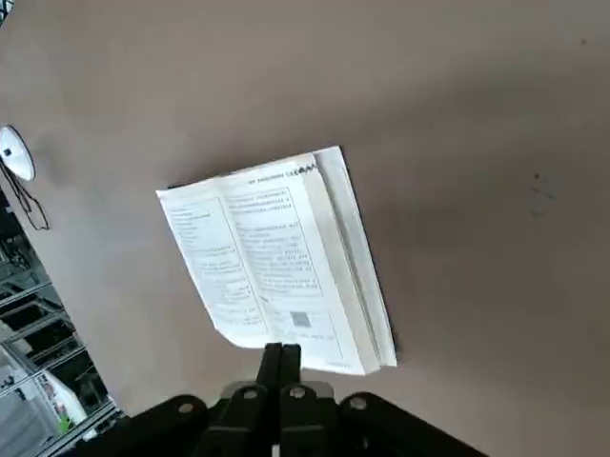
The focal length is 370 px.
[request] Please tell me the depth of the spot at (375,49) as seen from the camera. Measure in cm.
[reply] 28.2 cm.
[request] What's the 3D distance the spot at (168,273) to the spot at (270,243)? Measure in cm.
[reply] 33.6 cm.
[request] Tell me which of the spot at (47,185) and the spot at (149,431) sits nearer to the lens.
[reply] The spot at (149,431).
[request] Which sits closer to the camera, the spot at (471,284) or the spot at (395,381), in this frame?
[reply] The spot at (471,284).
[request] Is the spot at (168,273) further back in the scene than the spot at (270,243)? Return a boolean.
[reply] True
[request] Calculate the distance from the spot at (375,49) to the spot at (395,381). Measure in cm.
[reply] 33.8 cm.
